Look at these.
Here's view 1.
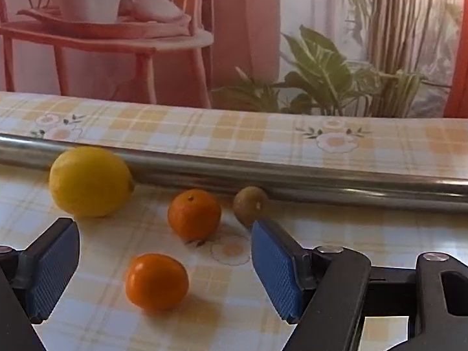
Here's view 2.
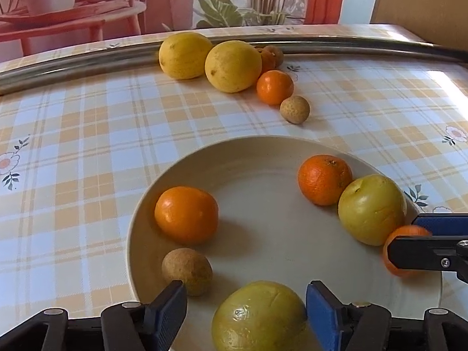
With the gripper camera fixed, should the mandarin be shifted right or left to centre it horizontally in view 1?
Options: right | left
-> right
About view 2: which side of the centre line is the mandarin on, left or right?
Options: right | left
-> right
